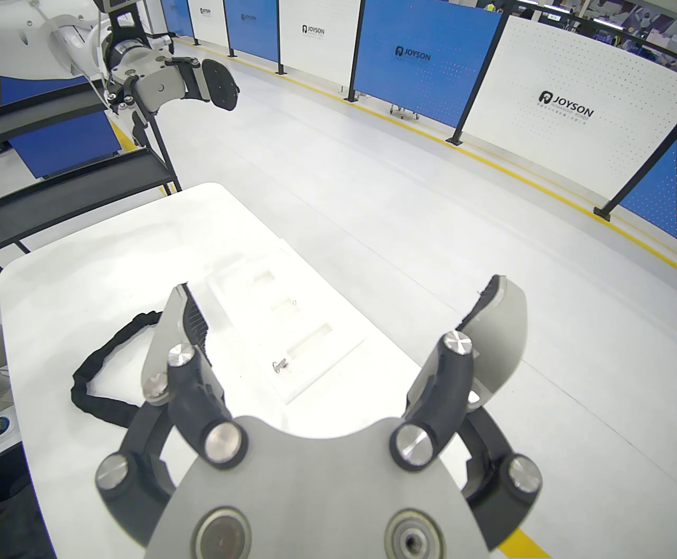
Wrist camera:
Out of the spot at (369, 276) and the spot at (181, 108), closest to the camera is the spot at (369, 276).
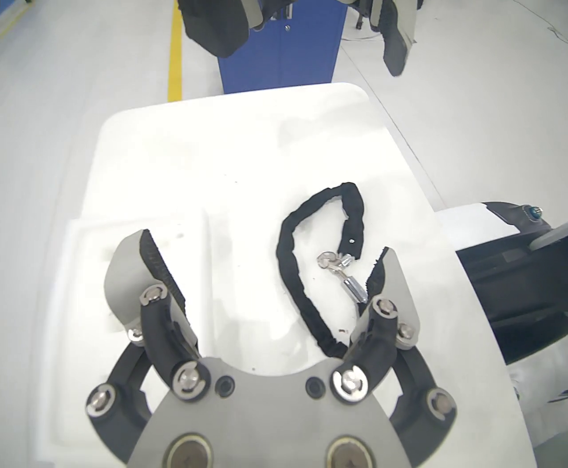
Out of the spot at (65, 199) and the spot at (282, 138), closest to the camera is the spot at (282, 138).
